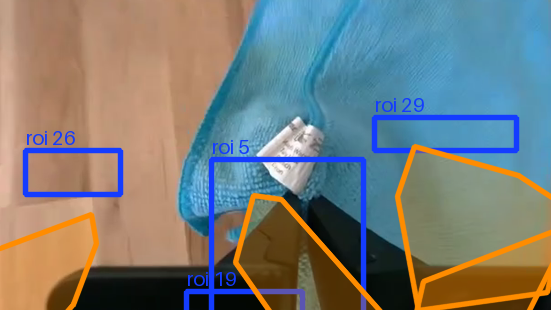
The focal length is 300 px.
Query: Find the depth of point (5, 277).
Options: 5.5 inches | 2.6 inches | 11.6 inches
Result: 5.5 inches
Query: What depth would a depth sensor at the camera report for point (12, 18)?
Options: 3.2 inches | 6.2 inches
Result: 6.2 inches
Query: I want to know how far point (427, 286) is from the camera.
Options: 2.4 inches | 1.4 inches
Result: 1.4 inches
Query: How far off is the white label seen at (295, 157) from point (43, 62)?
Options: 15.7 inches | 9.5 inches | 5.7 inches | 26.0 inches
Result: 5.7 inches
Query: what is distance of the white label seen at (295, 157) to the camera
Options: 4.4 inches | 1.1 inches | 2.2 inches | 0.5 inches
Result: 4.4 inches
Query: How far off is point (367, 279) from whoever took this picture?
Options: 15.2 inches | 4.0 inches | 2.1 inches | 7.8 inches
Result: 2.1 inches
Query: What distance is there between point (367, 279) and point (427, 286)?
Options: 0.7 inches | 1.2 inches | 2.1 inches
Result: 0.7 inches
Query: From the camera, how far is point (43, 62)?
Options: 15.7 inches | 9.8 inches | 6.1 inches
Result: 6.1 inches
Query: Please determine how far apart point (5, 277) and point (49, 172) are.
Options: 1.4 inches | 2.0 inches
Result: 2.0 inches
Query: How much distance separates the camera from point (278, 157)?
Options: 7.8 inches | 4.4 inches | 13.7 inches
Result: 4.4 inches
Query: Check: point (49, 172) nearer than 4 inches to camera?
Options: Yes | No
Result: No
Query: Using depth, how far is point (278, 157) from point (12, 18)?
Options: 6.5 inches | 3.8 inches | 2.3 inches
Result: 6.5 inches
